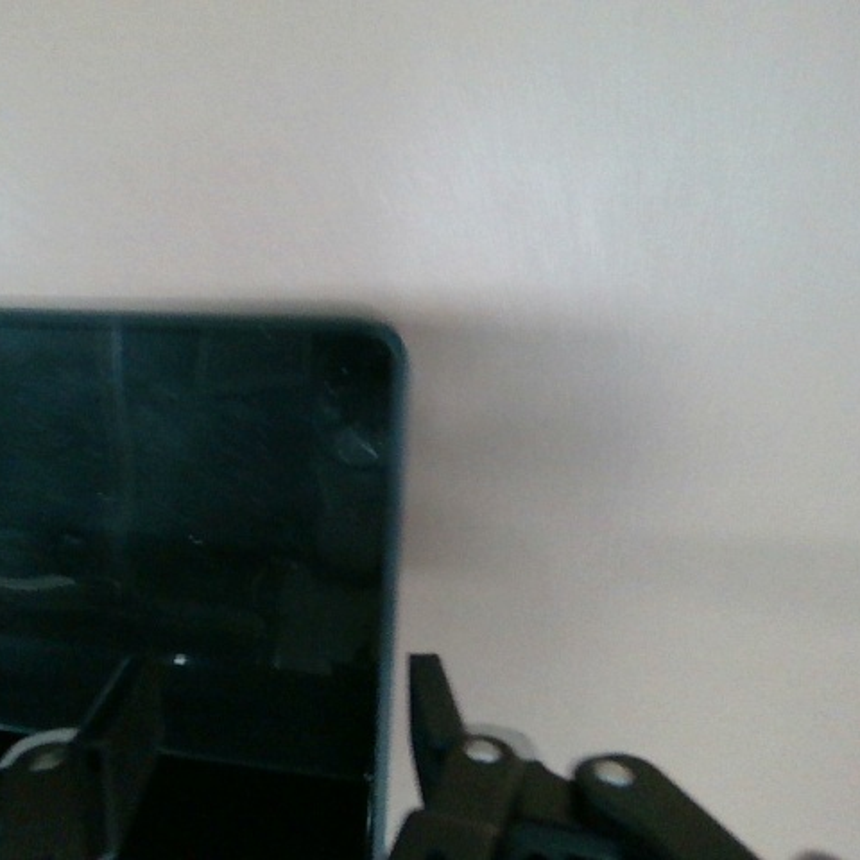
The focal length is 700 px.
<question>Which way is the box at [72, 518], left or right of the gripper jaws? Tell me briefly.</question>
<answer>Relative to the gripper, the box at [72, 518] is on the left.</answer>
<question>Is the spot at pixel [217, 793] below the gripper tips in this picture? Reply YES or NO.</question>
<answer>YES.</answer>
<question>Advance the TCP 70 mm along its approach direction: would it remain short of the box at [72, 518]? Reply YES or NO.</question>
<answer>YES</answer>
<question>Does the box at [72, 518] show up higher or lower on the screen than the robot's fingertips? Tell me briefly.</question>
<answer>The box at [72, 518] is higher in the picture.</answer>
